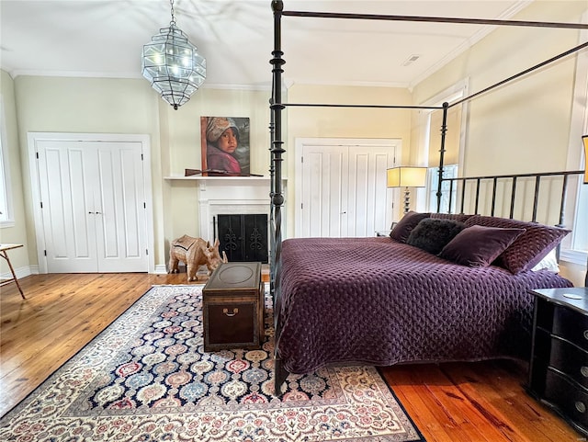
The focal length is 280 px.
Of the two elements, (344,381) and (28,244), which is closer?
(344,381)

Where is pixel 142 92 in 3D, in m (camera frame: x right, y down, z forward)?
(-2.04, -1.74, 3.82)

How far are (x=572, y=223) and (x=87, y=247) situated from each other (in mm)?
5233

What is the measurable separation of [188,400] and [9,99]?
177 inches

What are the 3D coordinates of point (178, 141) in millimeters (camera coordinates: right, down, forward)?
(-1677, -1163, 4109)

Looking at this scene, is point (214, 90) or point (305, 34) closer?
point (305, 34)

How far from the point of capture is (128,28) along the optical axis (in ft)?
8.84

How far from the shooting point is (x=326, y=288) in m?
1.51

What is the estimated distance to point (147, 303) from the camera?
289 cm

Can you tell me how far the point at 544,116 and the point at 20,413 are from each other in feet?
12.5

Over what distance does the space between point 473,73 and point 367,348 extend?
9.58 ft

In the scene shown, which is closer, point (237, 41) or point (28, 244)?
point (237, 41)

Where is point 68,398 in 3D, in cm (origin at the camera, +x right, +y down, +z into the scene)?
(-125, 98, 156)

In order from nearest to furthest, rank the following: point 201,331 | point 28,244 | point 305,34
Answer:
1. point 201,331
2. point 305,34
3. point 28,244

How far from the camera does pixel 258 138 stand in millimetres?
4207

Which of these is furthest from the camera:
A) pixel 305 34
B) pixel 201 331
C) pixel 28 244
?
pixel 28 244

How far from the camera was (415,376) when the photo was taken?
177 centimetres

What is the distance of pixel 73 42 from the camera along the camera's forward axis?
9.77 ft

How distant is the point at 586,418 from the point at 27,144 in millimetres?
5816

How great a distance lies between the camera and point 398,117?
4.16m

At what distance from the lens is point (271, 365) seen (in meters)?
1.86

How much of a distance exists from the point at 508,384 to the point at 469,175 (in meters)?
2.00

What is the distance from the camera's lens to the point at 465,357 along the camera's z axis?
1.64m
